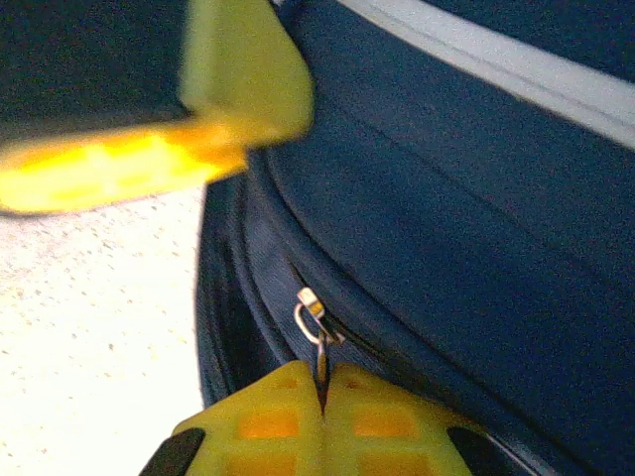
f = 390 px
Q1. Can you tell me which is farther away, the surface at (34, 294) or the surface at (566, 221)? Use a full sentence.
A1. Ranking the surface at (34, 294) and the surface at (566, 221) by depth, the farther comes out as the surface at (34, 294).

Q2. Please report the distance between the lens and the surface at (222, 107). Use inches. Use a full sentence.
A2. The depth of the surface at (222, 107) is 2.4 inches.

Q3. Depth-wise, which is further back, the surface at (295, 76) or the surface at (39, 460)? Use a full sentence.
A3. Given the surface at (295, 76) and the surface at (39, 460), the farther one from the lens is the surface at (39, 460).

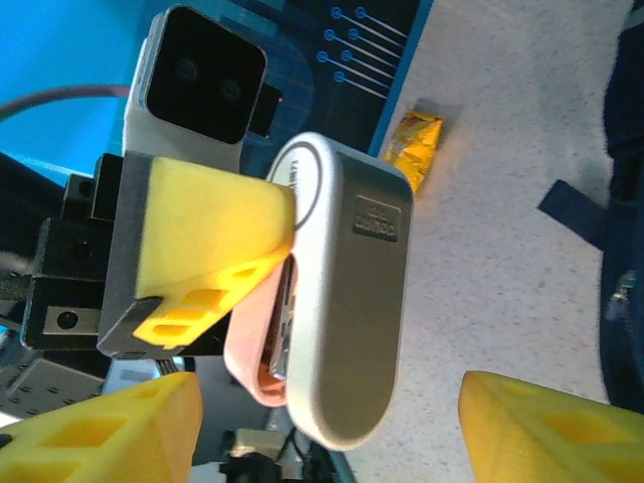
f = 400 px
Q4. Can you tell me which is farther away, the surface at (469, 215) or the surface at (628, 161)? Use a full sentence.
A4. Ranking the surface at (469, 215) and the surface at (628, 161) by depth, the farther comes out as the surface at (469, 215).

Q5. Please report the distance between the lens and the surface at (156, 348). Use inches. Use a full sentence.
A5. The depth of the surface at (156, 348) is 4.5 inches.

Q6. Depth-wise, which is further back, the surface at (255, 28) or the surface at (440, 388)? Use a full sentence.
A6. Given the surface at (255, 28) and the surface at (440, 388), the farther one from the lens is the surface at (255, 28).

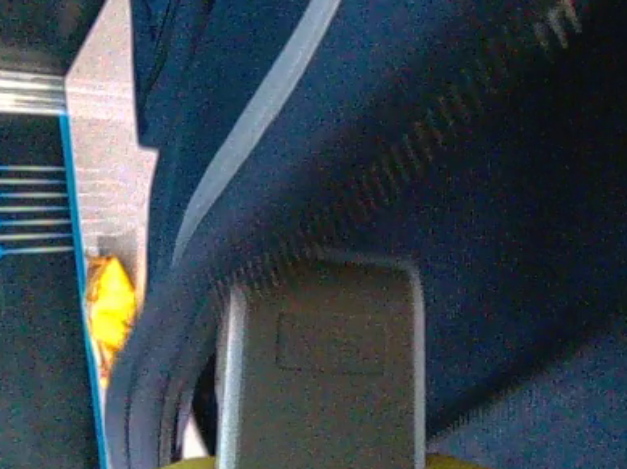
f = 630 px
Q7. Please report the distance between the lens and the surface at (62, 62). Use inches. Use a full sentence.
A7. The depth of the surface at (62, 62) is 31.8 inches.

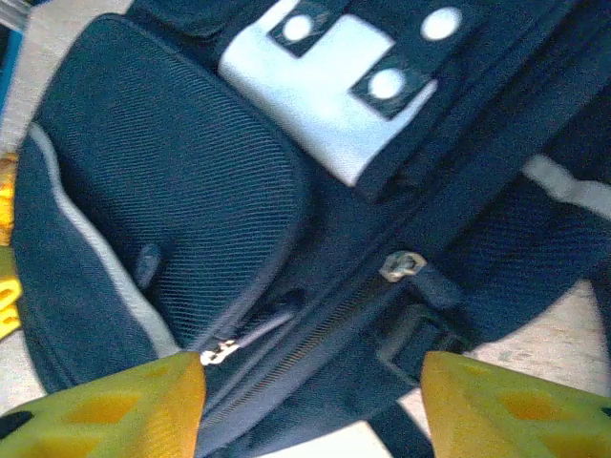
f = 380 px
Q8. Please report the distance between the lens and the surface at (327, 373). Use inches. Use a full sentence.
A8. The depth of the surface at (327, 373) is 6.7 inches.

